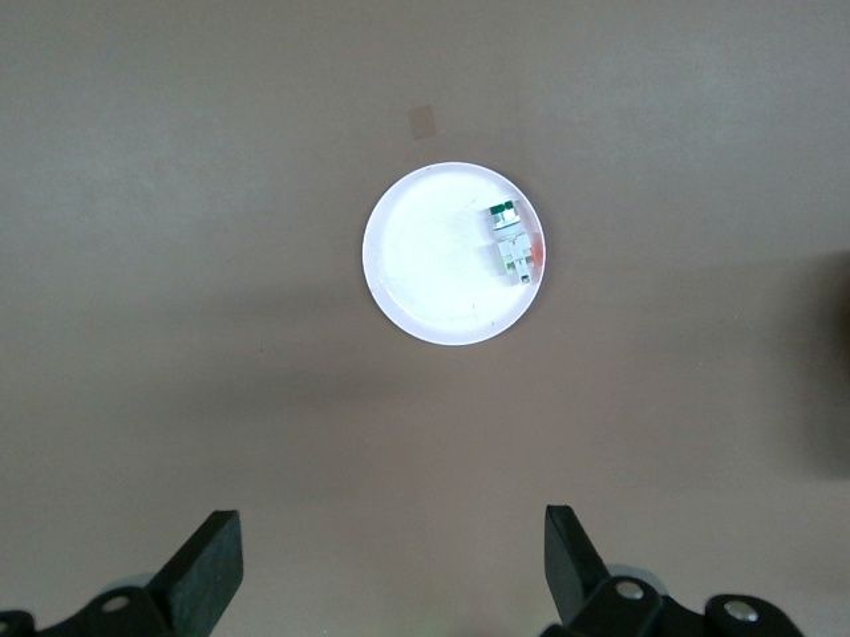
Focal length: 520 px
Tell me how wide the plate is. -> 7.3 inches
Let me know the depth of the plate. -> 21.3 inches
